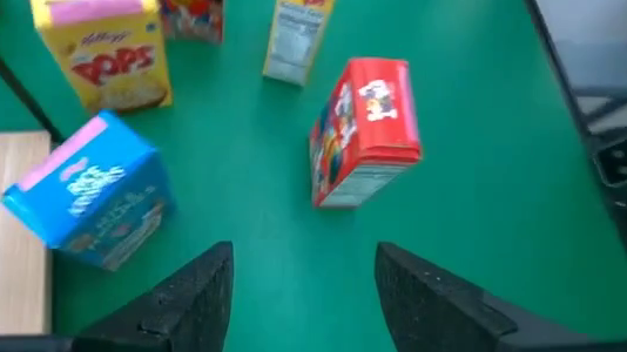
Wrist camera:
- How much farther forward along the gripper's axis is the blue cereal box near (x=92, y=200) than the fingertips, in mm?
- 86 mm
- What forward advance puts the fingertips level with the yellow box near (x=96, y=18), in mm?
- 158 mm
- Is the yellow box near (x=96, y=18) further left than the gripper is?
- yes
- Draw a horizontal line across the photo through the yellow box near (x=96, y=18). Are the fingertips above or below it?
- below
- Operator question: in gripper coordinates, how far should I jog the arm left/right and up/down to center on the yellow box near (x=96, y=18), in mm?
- left by 118 mm; up by 77 mm
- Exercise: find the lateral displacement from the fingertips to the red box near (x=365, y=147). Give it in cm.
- right by 4.8 cm
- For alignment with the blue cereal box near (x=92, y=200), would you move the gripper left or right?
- left
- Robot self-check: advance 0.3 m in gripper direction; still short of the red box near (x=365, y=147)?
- no
